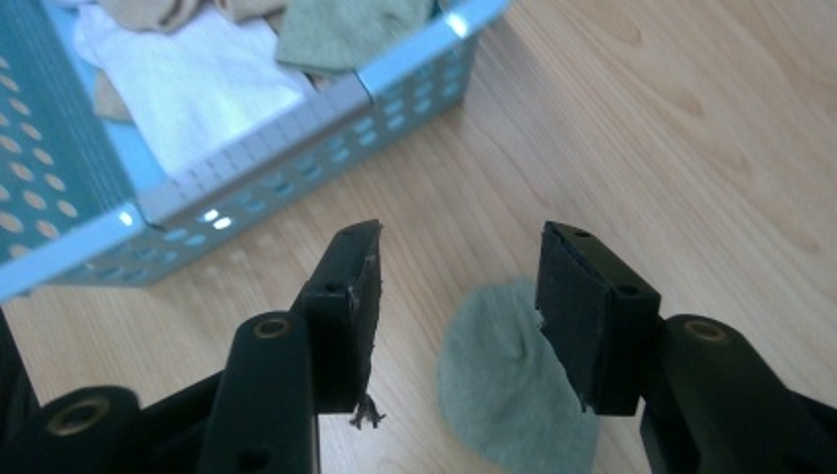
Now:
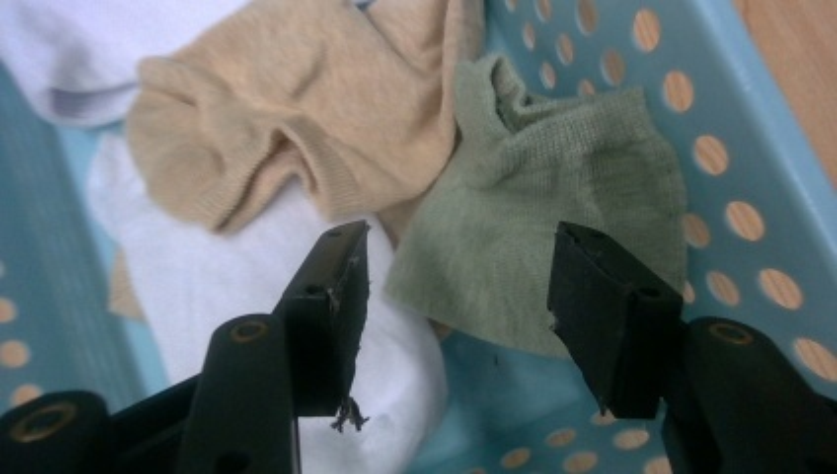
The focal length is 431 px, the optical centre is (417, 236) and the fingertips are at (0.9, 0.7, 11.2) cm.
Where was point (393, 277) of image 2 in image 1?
[279, 48]
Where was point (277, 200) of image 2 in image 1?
[199, 12]
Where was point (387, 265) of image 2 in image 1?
[273, 45]
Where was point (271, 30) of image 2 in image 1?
out of view
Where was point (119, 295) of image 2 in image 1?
[101, 104]
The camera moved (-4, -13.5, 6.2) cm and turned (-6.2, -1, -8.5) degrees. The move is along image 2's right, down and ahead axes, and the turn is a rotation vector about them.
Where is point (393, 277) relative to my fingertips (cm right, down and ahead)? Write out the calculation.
Same point in image 1: (279, 48)
Lens distortion: small
Without the rotation = (279, 48) rotated by (6.2, 1, 8.5) degrees = (314, -28)
Shift in y = -28 − 277 = -305 px
Pixels from centre = -28 − 236 = -264 px
Depth = (focal length × move down − pixels from centre × move ahead) ÷ shift = (431 × (-13.5) − (-264) × 6.2) ÷ (-305) = (-5818.5 − (-1636.8)) ÷ (-305) = -4181.7 ÷ (-305) = 13.7 cm
Right of the camera = (x − centre x) × depth ÷ focal length = (393 − 417) × 13.7 ÷ 431 = -0.8 cm
Down from the camera = (y − centre y) × depth ÷ focal length = (277 − 236) × 13.7 ÷ 431 = 1.3 cm
From the fingertips = (right, down, depth) − fingertips = (-0.8, 1.3, 13.7) − (0.9, 0.7, 11.2) = (-1.7, 0.6, 2.5) cm
Is that point where the fingertips would close? no
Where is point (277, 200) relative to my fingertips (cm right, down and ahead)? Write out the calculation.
Same point in image 1: (199, 12)
Lens distortion: small
Without the rotation = (199, 12) rotated by (6.2, 1, 8.5) degrees = (235, -81)
Shift in y = -81 − 200 = -281 px
Pixels from centre = -81 − 236 = -317 px
Depth = (focal length × move down − pixels from centre × move ahead) ÷ shift = (431 × (-13.5) − (-317) × 6.2) ÷ (-281) = (-5818.5 − (-1965.4)) ÷ (-281) = -3853.1 ÷ (-281) = 13.7 cm
Right of the camera = (x − centre x) × depth ÷ focal length = (277 − 417) × 13.7 ÷ 431 = -4.5 cm
Down from the camera = (y − centre y) × depth ÷ focal length = (200 − 236) × 13.7 ÷ 431 = -1.1 cm
From the fingertips = (right, down, depth) − fingertips = (-4.5, -1.1, 13.7) − (0.9, 0.7, 11.2) = (-5.4, -1.8, 2.5) cm
Is that point where the fingertips would close? no
